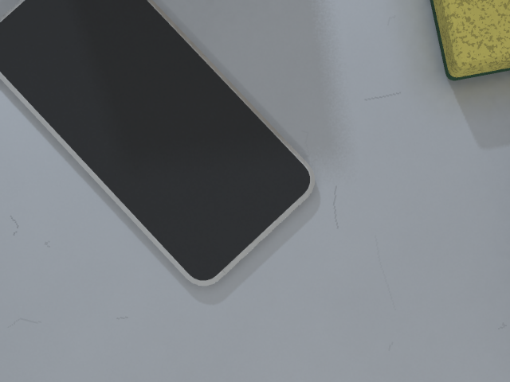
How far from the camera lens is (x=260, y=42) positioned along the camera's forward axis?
53.8 cm

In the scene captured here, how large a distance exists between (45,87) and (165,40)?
54 millimetres

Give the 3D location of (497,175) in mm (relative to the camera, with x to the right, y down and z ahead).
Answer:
(103, -7, 532)

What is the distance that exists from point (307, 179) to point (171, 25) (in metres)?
0.09

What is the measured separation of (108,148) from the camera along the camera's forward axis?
0.52m

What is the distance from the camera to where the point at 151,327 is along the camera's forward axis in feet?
1.72

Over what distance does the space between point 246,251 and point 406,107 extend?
0.09 metres

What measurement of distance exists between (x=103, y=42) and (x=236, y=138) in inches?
2.74

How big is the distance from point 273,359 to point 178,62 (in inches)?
5.15

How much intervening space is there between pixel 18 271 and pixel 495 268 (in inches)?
7.87

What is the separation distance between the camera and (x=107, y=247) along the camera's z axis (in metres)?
0.53

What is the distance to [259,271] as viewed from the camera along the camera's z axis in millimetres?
527

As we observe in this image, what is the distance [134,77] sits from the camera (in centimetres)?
52.8

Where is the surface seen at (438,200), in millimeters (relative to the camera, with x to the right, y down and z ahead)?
(78, 4, 531)

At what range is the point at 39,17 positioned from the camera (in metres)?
0.53

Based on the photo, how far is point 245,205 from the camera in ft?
1.71

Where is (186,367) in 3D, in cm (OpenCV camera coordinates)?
(-2.8, 7.3, 52.3)

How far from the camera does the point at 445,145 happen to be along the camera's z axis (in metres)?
0.53
